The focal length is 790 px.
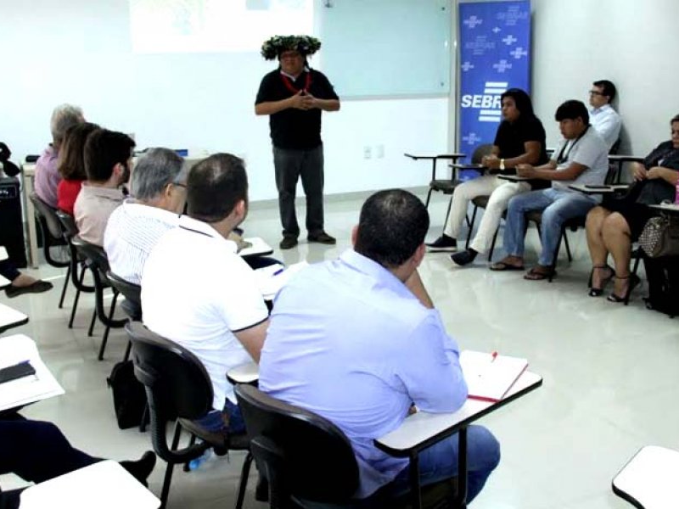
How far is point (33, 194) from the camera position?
4.91m

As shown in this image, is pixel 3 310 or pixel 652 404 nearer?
pixel 3 310

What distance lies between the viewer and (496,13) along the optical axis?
26.1ft

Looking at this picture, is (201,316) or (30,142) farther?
(30,142)

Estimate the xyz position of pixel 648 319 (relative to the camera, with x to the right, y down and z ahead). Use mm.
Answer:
(1806, 380, 4619)

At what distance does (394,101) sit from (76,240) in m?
5.22

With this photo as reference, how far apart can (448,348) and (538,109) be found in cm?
640

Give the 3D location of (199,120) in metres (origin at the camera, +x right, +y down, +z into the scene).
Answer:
(-1.32, -1.26, 7.48)

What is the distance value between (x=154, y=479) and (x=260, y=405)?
4.28ft

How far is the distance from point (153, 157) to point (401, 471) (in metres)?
1.90

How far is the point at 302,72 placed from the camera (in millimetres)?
6365

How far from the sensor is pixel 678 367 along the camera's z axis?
12.9 feet

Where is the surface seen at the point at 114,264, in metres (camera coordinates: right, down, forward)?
(-0.96, 0.04, 3.39)

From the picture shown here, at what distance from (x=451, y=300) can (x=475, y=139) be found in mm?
3654

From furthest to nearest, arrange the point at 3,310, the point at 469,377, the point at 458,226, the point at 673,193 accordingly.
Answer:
1. the point at 458,226
2. the point at 673,193
3. the point at 3,310
4. the point at 469,377

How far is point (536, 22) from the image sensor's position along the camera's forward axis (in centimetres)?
781

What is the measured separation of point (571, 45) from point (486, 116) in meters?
1.15

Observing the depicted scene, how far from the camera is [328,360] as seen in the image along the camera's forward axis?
1.86 meters

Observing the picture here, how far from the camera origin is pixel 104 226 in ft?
13.0

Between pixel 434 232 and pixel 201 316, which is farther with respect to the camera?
pixel 434 232

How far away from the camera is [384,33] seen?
8.21 meters

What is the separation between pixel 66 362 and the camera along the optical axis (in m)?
4.10

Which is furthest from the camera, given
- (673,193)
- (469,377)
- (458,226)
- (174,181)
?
(458,226)
